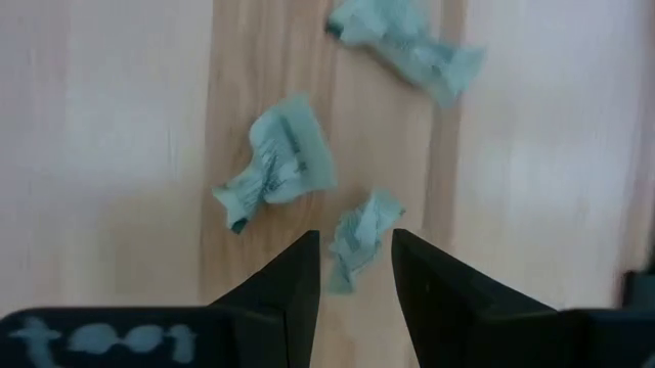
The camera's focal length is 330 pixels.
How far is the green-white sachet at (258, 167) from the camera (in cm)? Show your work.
Physical size ≈ 4.2 cm
Edges: (213, 190), (322, 137)
Apparent size = sqrt((322 - 213)^2 + (190 - 137)^2) = 121 px
Depth = focal length * physical size / apparent size = 330 * 4.2 / 121 = 11.5 cm
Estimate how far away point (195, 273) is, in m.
0.12
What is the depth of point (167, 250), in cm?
11.6
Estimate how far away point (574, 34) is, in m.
0.15
